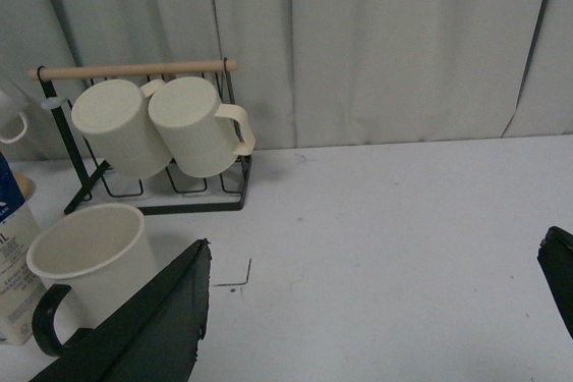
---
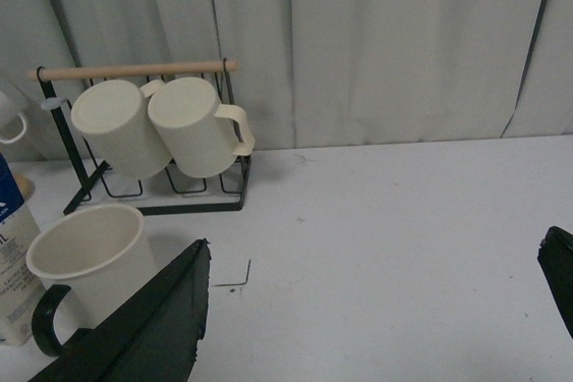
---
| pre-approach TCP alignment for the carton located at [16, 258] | Left 27 cm and down 18 cm. |
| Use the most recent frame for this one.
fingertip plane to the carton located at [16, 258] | 17 cm. |
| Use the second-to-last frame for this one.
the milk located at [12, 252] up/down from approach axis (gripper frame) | Down 18 cm. |
